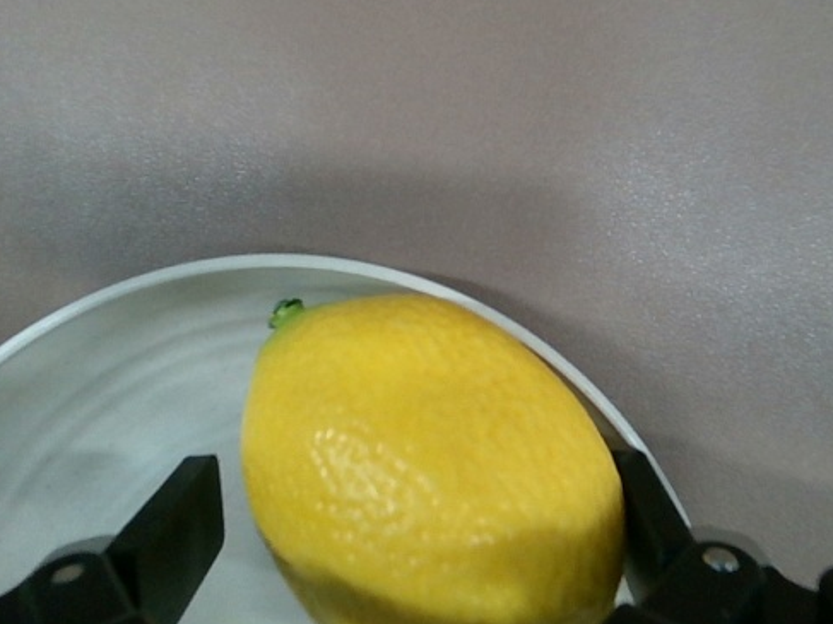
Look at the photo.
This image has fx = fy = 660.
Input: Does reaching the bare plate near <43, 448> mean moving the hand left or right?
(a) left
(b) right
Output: a
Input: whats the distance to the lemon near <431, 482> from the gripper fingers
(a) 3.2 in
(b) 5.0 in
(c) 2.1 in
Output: c
